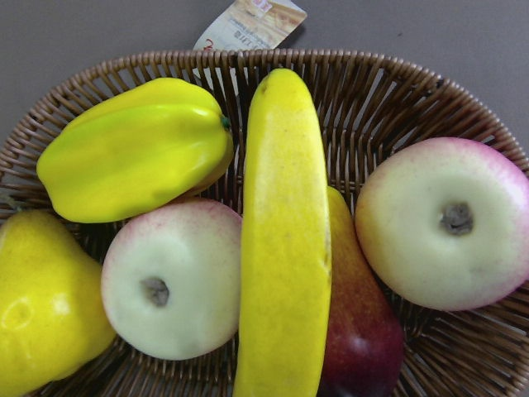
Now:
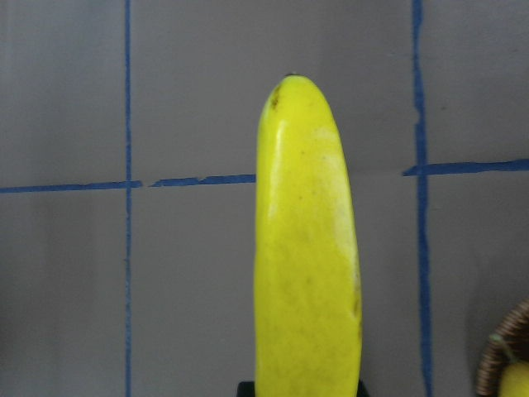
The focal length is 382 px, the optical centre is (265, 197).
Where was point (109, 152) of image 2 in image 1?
out of view
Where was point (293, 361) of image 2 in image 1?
moved
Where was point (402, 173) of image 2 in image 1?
out of view
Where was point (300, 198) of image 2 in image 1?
moved
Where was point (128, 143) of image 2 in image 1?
out of view
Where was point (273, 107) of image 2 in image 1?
moved
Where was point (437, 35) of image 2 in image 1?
out of view
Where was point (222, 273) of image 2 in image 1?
out of view
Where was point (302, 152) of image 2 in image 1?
moved
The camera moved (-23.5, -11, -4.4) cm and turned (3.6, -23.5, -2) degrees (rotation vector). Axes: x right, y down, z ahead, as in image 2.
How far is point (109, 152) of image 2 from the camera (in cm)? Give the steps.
In image 1: out of view, so can't triangulate
Depth ≈ 57.8 cm
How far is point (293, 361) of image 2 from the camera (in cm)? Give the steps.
In image 1: it moved, so can't triangulate
Depth ≈ 12.3 cm
